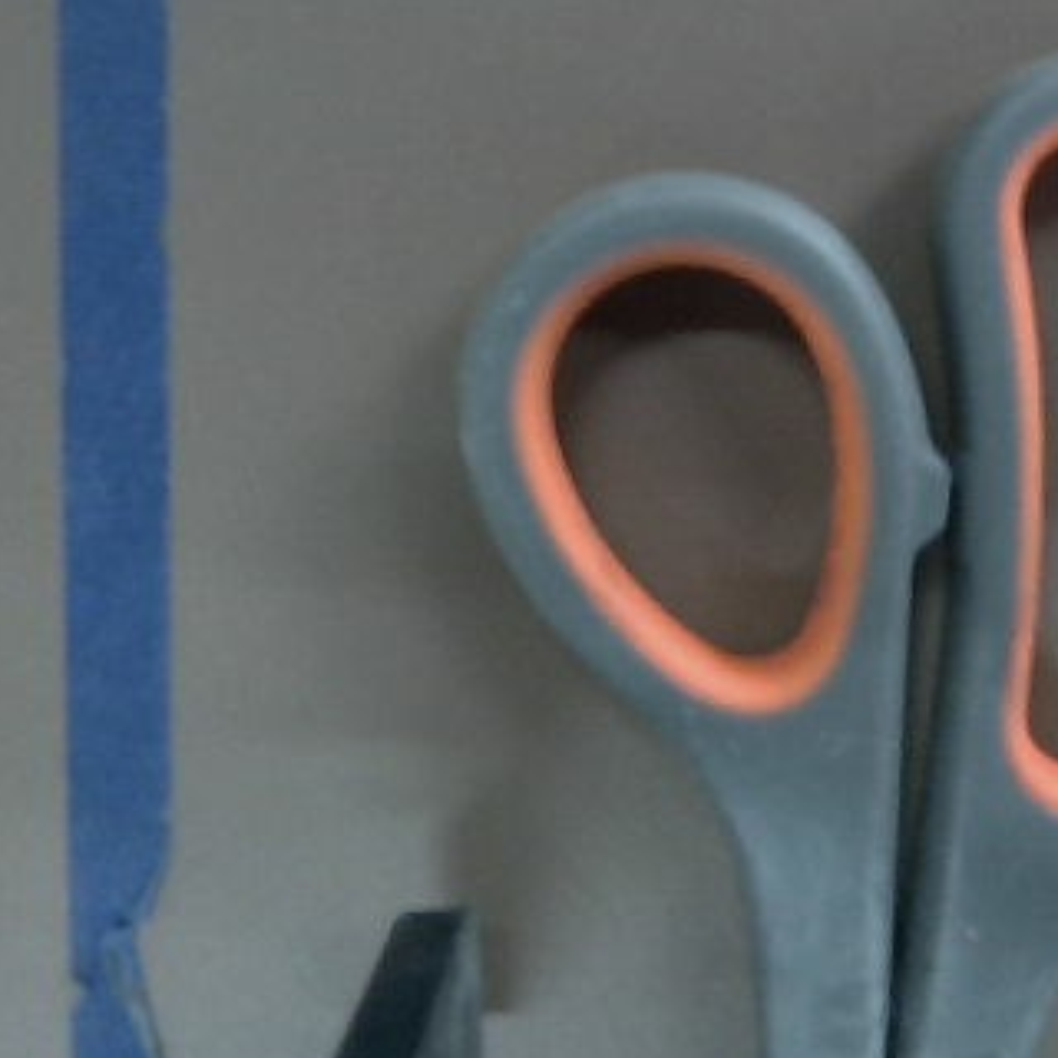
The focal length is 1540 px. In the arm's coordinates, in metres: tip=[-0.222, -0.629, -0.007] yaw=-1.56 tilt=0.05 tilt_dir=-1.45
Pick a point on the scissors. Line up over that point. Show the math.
Scissors: pixel (894, 742)
Going straight down, the gripper lands at: (835, 971)
Error right in the picture ≈ 0.003 m
Error up in the picture ≈ 0.030 m
Picture right, in the arm's axes = (cos(yaw), sin(yaw)) = (cos(-1.56), sin(-1.56)) = (0.011, -1.000)
Picture up, in the arm's axes = (-sin(yaw), cos(yaw)) = (1.000, 0.011)
Move = error right × picture right + error up × picture up = 0.003 × (0.011, -1.000) + 0.030 × (1.000, 0.011) = (0.030, -0.003) m
Goal = tip + move = (-0.222, -0.629) + (0.030, -0.003) = (-0.192, -0.632) m
Length of the move = √(0.030² + (-0.003)²) = 0.030 m
Lined up before moving (within 0.02 m)? 0.030 ≥ 0.02, so no
